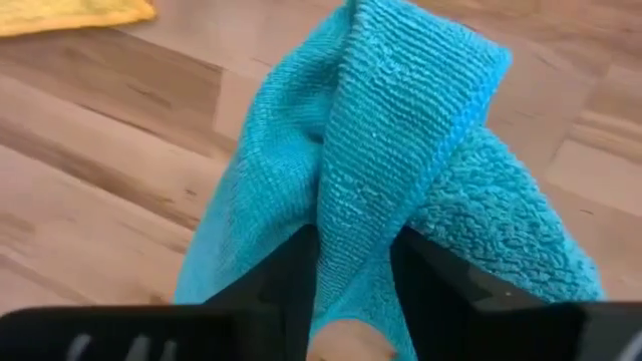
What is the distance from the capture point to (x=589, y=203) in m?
0.124

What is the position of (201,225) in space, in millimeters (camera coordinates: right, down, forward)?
(-64, 21, 163)

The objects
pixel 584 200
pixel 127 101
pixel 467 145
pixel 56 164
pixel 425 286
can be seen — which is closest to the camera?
pixel 425 286

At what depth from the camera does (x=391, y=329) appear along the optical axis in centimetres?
13.4

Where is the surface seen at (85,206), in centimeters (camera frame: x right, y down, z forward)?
(-14.4, 1.4, 19.2)

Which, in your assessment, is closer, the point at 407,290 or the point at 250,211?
the point at 407,290

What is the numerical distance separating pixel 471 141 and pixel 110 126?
173mm

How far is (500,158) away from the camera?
0.324 ft

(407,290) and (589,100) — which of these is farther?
(589,100)

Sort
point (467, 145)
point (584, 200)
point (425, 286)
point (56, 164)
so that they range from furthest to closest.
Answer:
point (56, 164) → point (584, 200) → point (467, 145) → point (425, 286)

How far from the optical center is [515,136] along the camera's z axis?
0.123 metres

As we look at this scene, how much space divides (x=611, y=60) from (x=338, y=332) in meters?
0.163

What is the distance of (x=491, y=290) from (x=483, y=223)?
39 millimetres

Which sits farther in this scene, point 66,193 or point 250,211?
point 66,193

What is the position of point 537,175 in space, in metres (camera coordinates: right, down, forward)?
(0.081, -0.002, 0.125)

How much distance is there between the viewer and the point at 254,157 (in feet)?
0.360

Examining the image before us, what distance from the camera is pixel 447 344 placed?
0.067 m

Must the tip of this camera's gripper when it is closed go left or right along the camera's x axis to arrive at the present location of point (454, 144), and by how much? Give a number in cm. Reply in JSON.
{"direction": "right", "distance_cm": 2.6}

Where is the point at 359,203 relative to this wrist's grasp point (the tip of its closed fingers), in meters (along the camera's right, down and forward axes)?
(-0.001, -0.012, -0.010)

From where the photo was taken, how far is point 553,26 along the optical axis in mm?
109

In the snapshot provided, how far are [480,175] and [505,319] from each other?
0.191 ft

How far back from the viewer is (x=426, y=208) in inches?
3.94

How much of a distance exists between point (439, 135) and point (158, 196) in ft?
0.487

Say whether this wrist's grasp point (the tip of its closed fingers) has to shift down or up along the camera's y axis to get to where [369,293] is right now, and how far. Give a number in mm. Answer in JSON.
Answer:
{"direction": "down", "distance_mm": 24}

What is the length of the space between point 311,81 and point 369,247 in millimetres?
58

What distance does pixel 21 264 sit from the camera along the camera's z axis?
8.92 inches

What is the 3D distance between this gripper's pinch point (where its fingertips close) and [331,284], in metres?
0.019
